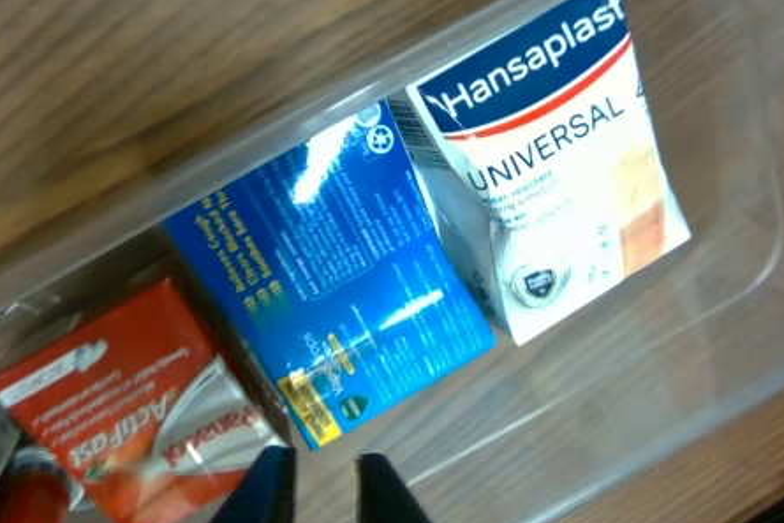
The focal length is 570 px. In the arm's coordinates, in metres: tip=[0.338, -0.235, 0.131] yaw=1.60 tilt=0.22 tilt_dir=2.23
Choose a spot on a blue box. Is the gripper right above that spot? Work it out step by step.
Blue box: pixel (310, 247)
Spot straight below the gripper: (265, 277)
Error right in the image ≈ 0.015 m
Error up in the image ≈ 0.010 m
Image right, in the arm's axes = (cos(yaw), sin(yaw)) = (cos(1.60), sin(1.60)) = (-0.029, 1.000)
Image up, in the arm's axes = (-sin(yaw), cos(yaw)) = (-1.000, -0.029)
Move = error right × image right + error up × image up = 0.015 × (-0.029, 1.000) + 0.010 × (-1.000, -0.029) = (-0.010, 0.015) m
Goal = tip + move = (0.338, -0.235) + (-0.010, 0.015) = (0.328, -0.220) m
Length of the move = √((-0.010)² + 0.015²) = 0.018 m
Lined up (within 0.02 m)? 0.018 < 0.02, so yes
